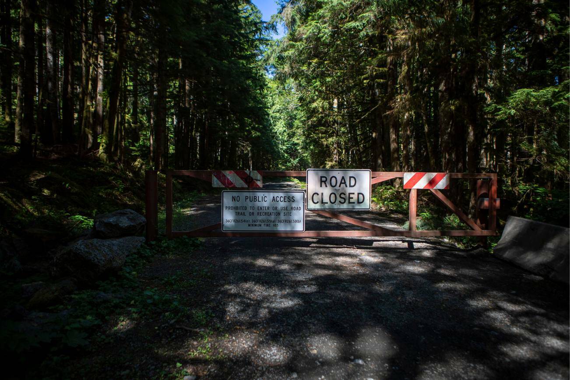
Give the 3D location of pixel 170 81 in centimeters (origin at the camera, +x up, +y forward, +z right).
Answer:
(633, 1727, -669)

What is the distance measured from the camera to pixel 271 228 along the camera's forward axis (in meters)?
5.89

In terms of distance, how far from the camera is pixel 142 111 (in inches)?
977

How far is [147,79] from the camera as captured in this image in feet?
66.2

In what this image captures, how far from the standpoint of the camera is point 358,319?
3.21m

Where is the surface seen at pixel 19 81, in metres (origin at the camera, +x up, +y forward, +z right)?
(4.32, 11.77, -10.55)

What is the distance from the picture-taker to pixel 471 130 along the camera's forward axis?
9.45 m

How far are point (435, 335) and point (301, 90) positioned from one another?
71.2 ft

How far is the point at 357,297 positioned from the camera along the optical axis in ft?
12.3

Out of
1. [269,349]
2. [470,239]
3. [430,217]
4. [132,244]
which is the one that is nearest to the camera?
[269,349]

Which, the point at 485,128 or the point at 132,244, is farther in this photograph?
the point at 485,128

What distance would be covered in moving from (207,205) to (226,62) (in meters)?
8.40

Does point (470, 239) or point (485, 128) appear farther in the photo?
point (485, 128)

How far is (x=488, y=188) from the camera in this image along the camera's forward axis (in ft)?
20.3

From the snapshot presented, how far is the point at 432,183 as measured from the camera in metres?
6.07

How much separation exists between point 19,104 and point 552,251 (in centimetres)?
1659

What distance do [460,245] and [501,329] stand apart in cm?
455

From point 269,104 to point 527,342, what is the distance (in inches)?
2060

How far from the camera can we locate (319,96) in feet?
66.0

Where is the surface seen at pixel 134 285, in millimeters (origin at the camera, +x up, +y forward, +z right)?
(-1274, 3967, -2018)

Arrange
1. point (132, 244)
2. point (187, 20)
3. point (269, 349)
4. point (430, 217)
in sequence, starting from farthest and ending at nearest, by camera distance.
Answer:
point (187, 20)
point (430, 217)
point (132, 244)
point (269, 349)

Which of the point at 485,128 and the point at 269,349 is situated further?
the point at 485,128

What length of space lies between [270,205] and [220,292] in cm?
233
